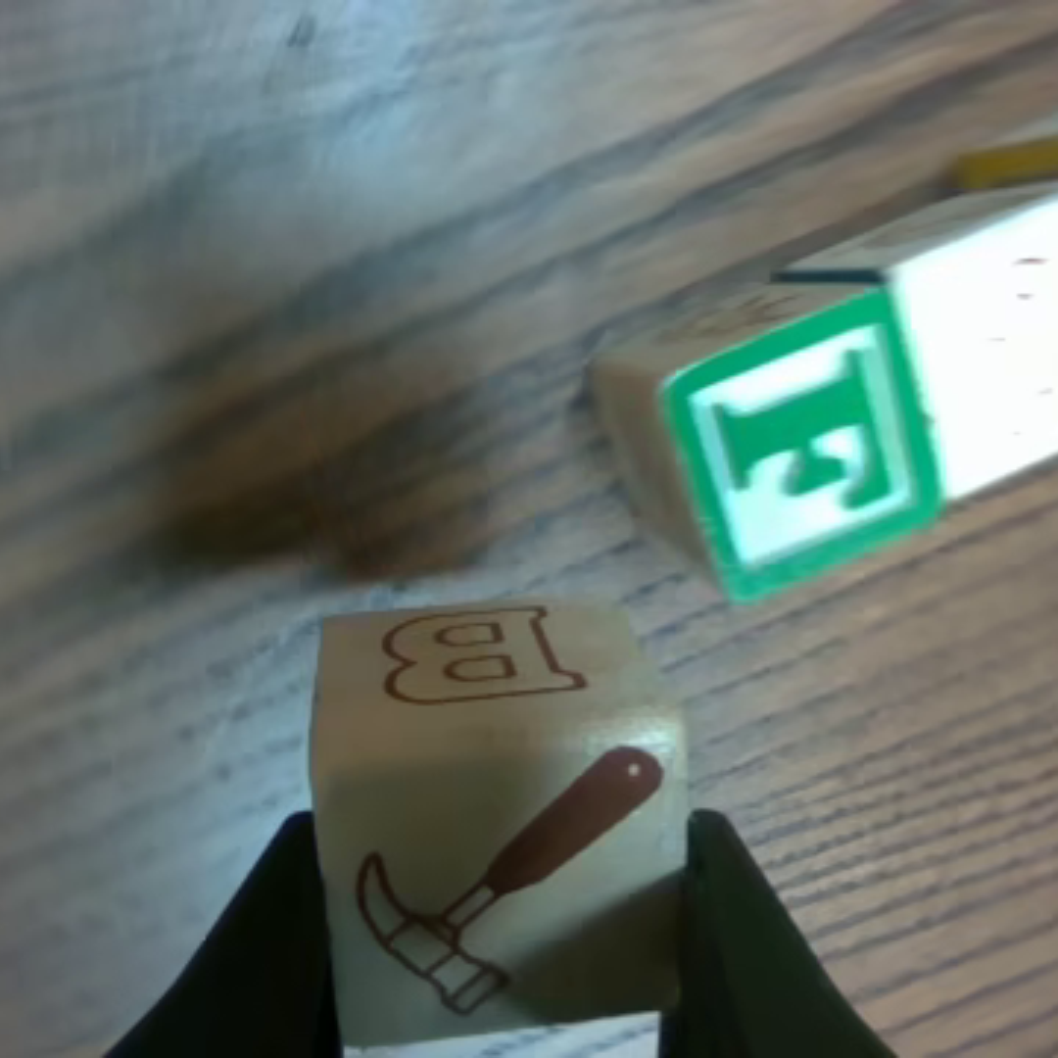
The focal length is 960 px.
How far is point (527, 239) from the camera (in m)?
0.128
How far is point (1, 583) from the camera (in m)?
0.127
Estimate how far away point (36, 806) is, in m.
0.135
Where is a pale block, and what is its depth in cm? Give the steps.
Position in the image: (498, 718)
Edges: (319, 834), (685, 801)
Size in the image = sqrt((685 - 319)^2 + (834 - 801)^2) = 367 px
True size: about 2.9 cm
Distance from the camera = focal length * true size / size in the image = 960 * 2.9 / 367 = 7.6 cm
